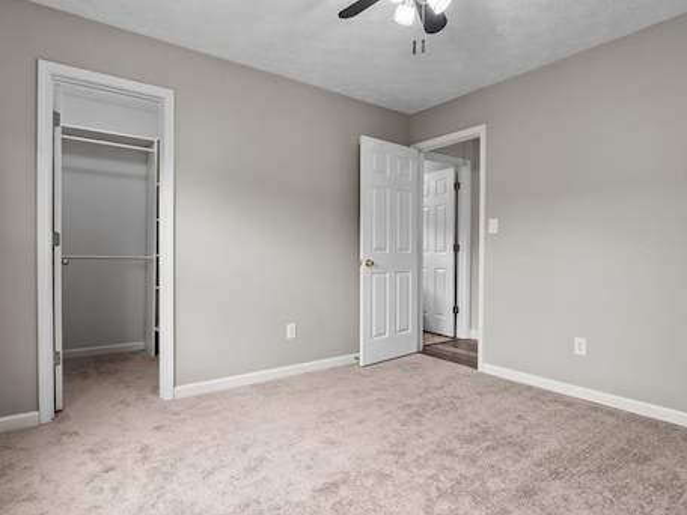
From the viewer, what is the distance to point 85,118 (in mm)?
3997

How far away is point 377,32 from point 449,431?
249cm

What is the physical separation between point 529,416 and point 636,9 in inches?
98.1

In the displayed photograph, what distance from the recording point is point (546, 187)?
3210 millimetres

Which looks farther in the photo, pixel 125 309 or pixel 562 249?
pixel 125 309

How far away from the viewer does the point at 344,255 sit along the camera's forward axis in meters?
3.90

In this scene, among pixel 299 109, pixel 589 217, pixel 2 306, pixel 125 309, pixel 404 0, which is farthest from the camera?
pixel 125 309

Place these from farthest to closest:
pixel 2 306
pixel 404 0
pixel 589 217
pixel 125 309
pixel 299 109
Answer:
pixel 125 309 > pixel 299 109 > pixel 589 217 > pixel 2 306 > pixel 404 0

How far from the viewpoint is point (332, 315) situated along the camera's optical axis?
150 inches

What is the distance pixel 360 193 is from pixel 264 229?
3.17ft

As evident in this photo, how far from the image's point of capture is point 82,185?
14.0 feet

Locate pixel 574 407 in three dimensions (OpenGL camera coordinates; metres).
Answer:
(1.52, -0.99, -2.80)

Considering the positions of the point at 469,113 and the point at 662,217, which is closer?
the point at 662,217

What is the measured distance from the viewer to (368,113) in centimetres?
407

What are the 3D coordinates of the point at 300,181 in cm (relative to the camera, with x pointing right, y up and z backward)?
(-36, 64, -360)

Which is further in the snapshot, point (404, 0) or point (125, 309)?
point (125, 309)

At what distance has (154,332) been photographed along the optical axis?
13.9 feet

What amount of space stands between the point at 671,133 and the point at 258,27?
8.64 ft

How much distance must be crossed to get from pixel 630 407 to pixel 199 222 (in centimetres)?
315

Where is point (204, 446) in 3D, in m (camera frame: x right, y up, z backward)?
(-0.72, -0.98, -2.23)

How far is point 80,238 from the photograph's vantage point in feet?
14.0

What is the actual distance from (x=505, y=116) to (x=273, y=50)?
6.20 feet

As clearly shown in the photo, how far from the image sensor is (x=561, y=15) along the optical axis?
2533 millimetres
